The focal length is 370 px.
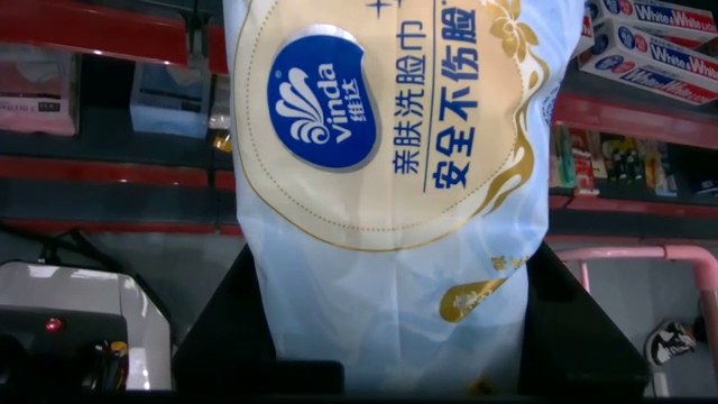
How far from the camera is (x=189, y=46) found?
0.975 ft

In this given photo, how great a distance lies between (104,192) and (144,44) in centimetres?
85.5

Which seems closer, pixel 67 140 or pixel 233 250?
pixel 67 140

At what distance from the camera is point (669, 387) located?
61.83 inches

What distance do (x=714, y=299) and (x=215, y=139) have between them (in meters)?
0.820

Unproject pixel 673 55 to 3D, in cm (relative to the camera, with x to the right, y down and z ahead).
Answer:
(36.5, -17.4, 41.6)

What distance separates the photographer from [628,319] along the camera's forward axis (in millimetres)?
1584

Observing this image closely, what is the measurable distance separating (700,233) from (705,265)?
4.598 feet

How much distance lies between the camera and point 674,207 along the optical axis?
107.6cm

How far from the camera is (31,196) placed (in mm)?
931

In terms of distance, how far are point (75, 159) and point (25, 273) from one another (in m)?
0.407

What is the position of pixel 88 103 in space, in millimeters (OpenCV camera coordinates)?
(-458, -178, 628)

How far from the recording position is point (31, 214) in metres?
0.929

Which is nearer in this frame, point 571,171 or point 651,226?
point 571,171

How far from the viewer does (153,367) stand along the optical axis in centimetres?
84.5

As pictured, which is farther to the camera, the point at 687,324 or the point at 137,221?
the point at 687,324

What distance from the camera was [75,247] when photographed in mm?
979
